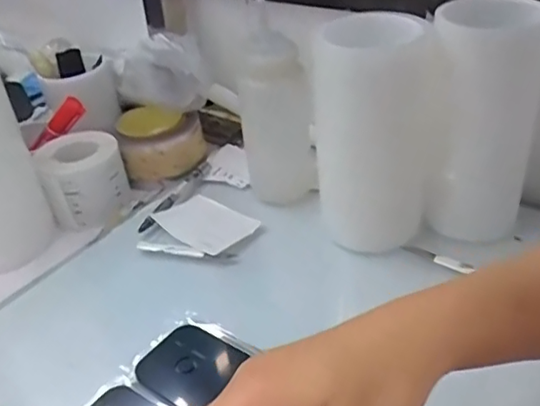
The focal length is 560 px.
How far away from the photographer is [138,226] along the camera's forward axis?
0.591 metres

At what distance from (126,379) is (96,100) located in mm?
419

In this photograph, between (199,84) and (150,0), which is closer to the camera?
(199,84)

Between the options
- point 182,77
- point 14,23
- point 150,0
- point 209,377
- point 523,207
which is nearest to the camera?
point 209,377

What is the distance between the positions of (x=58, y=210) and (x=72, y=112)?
129mm

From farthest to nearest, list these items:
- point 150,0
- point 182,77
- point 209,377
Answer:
point 150,0 → point 182,77 → point 209,377

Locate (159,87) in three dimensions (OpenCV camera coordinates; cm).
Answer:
(-12.6, -13.2, 64.5)

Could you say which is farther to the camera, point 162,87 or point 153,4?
point 153,4

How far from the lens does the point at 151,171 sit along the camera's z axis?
0.677 m

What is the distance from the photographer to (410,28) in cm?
46.6

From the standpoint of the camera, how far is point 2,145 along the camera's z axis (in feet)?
1.836

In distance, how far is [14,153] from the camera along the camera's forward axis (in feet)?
1.874

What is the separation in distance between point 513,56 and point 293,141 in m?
0.243

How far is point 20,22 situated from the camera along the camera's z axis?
3.634 feet

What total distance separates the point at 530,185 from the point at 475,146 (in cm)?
8.5

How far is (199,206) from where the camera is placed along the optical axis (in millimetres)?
620

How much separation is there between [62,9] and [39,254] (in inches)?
21.51

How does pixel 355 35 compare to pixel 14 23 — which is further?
pixel 14 23

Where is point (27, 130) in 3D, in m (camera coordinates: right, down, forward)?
(-0.323, -0.097, 0.751)

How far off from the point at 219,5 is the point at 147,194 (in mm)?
257

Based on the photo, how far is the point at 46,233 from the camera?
2.021ft

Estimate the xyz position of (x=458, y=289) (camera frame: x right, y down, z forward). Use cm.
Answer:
(9.0, 4.1, 26.9)

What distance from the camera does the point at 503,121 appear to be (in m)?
0.467
